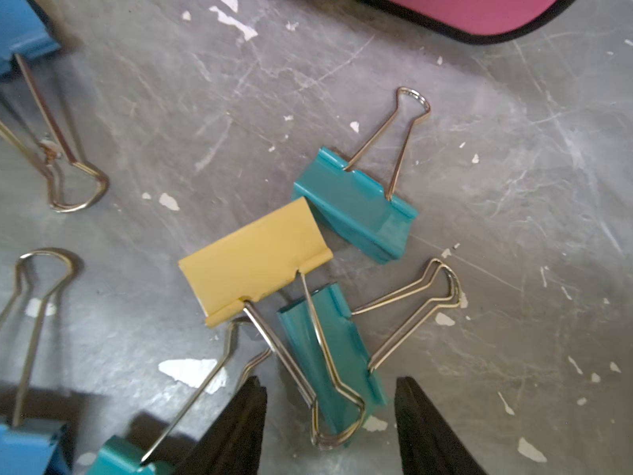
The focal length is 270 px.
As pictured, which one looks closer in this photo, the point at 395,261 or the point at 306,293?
the point at 306,293

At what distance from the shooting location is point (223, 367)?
0.368ft

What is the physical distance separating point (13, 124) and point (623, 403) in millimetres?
307

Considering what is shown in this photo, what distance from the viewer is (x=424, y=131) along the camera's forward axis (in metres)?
0.133

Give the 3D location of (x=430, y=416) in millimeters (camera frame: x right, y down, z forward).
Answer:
(32, 46, 73)

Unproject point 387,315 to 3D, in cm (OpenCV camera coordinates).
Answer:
(3.3, 3.3, 12.2)

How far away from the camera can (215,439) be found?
0.067 metres

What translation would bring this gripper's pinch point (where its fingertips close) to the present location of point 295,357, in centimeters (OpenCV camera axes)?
(-1.3, -0.4, 1.9)

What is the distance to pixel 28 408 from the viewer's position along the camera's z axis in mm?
103

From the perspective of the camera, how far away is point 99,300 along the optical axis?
11.0 centimetres

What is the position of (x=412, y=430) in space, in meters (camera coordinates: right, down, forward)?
(0.028, 0.052, 0.076)

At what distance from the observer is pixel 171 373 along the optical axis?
0.360ft

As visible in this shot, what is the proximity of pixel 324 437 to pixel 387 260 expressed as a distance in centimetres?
7.0

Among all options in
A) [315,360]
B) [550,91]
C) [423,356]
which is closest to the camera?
[315,360]

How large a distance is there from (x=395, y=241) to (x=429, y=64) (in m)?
0.094

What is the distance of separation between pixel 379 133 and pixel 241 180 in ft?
0.225

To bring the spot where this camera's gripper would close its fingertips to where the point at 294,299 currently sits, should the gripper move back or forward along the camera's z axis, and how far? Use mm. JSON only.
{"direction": "forward", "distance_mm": 23}

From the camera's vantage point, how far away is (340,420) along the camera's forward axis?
101 millimetres

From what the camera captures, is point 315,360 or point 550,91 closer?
point 315,360

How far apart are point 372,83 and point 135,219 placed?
0.406 feet

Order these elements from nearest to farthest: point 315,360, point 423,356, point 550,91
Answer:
point 315,360, point 423,356, point 550,91

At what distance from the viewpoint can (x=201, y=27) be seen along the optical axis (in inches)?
4.96

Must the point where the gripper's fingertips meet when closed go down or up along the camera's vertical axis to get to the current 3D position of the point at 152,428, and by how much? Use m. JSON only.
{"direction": "down", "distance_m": 0.019}

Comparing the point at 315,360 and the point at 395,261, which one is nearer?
the point at 315,360

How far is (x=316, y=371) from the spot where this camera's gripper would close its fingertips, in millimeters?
8

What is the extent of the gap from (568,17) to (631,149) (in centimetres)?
8.1

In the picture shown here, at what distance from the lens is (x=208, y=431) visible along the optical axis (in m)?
0.069
